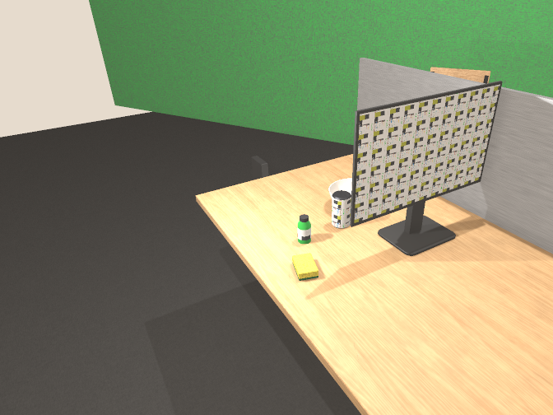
For this image, determine the depth of the monitor at [419, 160].
A) 7.8 m
B) 1.2 m
C) 4.2 m
D) 2.2 m
B) 1.2 m
Give the depth of the can at [341, 209] relative to the camera.
A) 2.9 m
B) 1.4 m
C) 0.7 m
D) 6.1 m
B) 1.4 m
Find the distance between the point at [187, 325] and the camera.
A) 3.9 m
B) 2.0 m
B) 2.0 m
Please tell me the depth of the sponge at [304, 267] as seen from the camera.
A) 0.6 m
B) 1.2 m
B) 1.2 m
In this picture, how far from the camera is the point at [392, 124]?
A) 1.1 m
B) 0.6 m
C) 0.3 m
A) 1.1 m
Tell me whether the bottle at [304, 230] is closer to the camera than the point at [86, 266].
A) Yes
B) No
A) Yes
